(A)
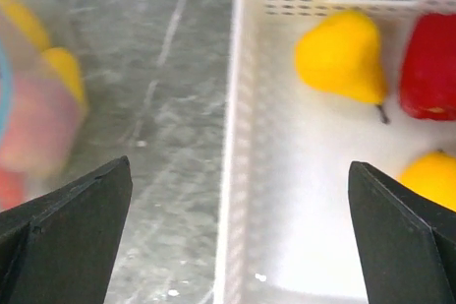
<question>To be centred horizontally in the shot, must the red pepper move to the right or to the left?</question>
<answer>left</answer>
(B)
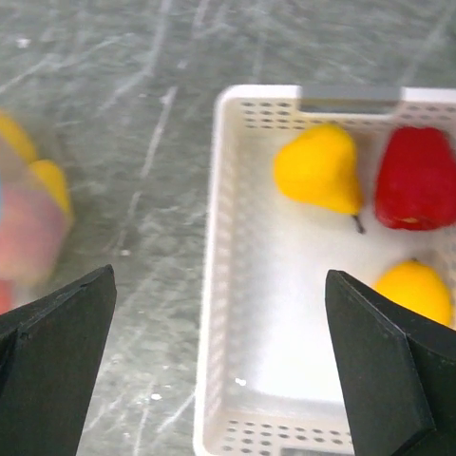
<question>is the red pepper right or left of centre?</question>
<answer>right</answer>
